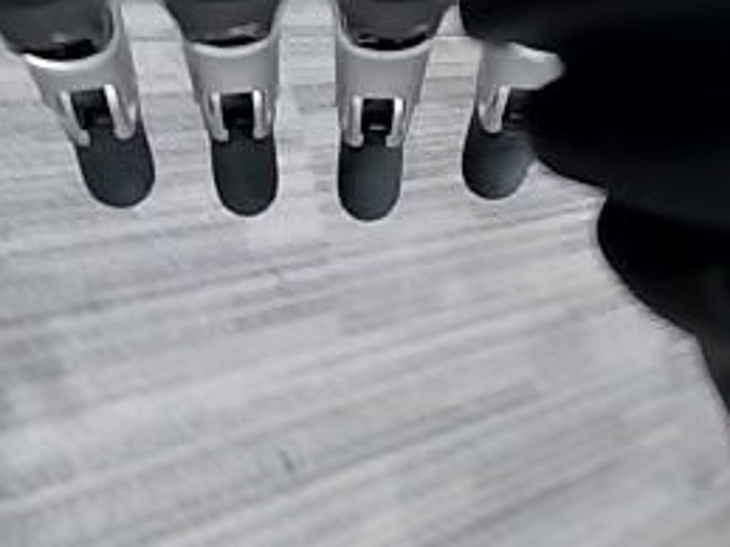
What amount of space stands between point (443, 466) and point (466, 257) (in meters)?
0.202

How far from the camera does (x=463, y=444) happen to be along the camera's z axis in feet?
2.796

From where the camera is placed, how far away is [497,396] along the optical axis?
2.896 ft

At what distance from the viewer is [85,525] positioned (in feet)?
2.050

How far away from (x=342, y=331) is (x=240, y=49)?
0.619 m

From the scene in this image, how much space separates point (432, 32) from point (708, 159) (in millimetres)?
75

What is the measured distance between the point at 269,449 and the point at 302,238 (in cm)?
17.7

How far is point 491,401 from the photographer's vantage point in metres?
0.876

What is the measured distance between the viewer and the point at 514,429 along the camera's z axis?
89.8 cm

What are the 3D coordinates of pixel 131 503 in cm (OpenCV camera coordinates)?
(-17.3, 17.0, 64.5)

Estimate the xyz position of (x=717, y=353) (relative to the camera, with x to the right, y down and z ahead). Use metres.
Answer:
(0.028, 0.006, 0.070)

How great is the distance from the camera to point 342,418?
2.492 ft

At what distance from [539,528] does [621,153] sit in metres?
0.915

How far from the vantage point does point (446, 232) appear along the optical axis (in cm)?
84.2

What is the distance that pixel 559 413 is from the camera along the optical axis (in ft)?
3.101

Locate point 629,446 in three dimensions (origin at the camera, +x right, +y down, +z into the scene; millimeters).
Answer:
(307, 202, 1024)

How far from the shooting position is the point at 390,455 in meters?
0.794
